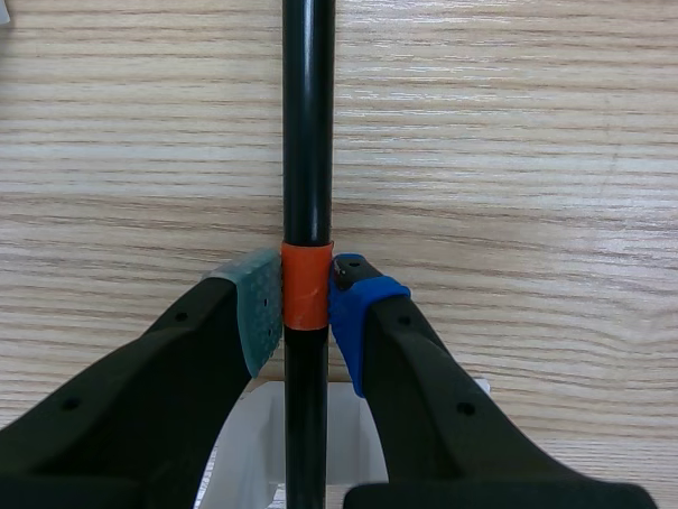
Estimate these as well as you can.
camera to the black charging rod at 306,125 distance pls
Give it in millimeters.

98

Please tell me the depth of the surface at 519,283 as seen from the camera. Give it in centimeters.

13.5

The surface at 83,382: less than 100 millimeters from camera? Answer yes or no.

yes

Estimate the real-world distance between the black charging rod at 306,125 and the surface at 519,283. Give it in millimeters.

83

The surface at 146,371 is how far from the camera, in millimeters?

68

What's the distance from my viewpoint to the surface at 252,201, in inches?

5.1

